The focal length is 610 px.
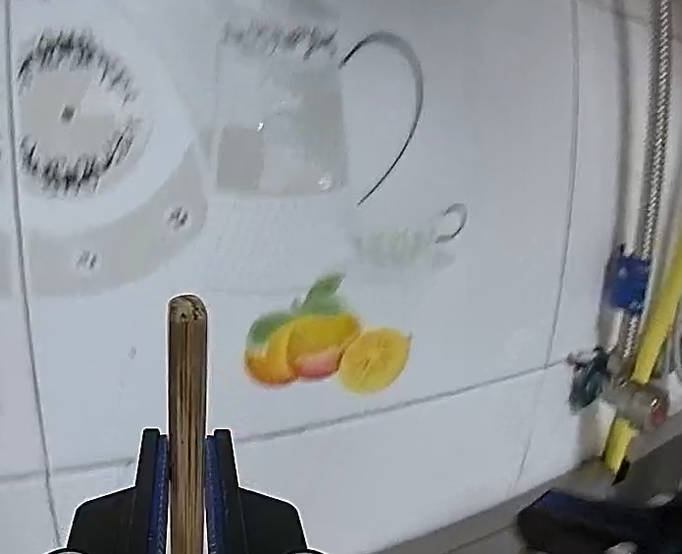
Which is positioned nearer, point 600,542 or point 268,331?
point 600,542

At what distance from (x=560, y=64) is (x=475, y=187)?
0.109 m

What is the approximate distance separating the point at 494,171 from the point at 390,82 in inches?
3.50

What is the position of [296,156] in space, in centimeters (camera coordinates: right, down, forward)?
(-1.9, -5.5, 27.5)

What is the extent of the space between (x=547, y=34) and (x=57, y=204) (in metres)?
0.300

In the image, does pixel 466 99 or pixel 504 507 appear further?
pixel 504 507

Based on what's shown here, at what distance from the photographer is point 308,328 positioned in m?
0.303

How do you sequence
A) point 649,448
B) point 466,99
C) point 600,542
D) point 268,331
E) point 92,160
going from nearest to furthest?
1. point 600,542
2. point 92,160
3. point 268,331
4. point 466,99
5. point 649,448

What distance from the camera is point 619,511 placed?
184mm

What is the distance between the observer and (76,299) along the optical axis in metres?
0.238

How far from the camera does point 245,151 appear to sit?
262 mm

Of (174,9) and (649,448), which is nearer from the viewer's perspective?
(174,9)

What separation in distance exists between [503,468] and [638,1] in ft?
1.193

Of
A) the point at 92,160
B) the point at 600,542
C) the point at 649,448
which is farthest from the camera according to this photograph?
the point at 649,448

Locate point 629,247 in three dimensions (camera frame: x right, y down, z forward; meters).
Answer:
(0.231, -0.024, 0.440)

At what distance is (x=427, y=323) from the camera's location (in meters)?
0.345

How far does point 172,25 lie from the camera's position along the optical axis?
9.07 inches

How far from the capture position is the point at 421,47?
0.974 ft

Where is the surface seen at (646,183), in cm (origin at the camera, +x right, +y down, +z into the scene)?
(21.6, -6.4, 37.9)

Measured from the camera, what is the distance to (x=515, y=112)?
342 millimetres

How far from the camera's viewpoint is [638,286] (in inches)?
15.64

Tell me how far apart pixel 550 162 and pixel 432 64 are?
0.114 meters

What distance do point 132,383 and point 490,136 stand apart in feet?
0.769
